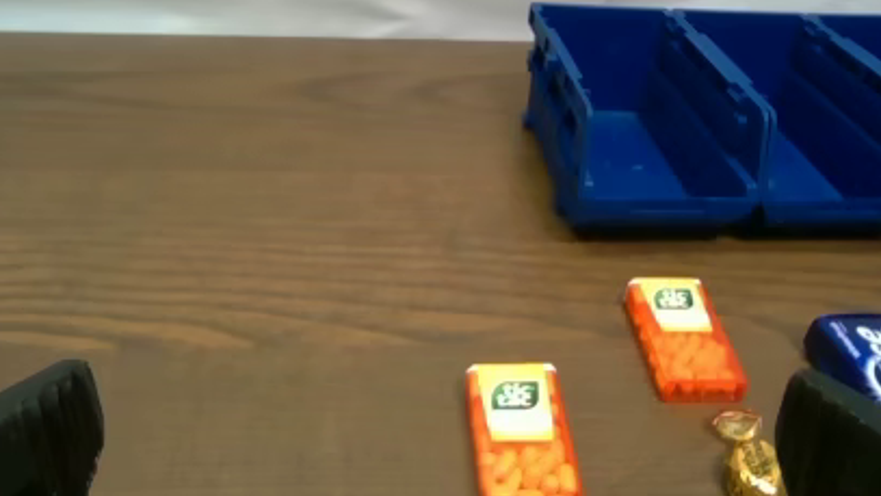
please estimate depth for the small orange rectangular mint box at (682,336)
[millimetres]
319 mm

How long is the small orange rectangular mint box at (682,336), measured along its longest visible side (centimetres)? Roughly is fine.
6 cm

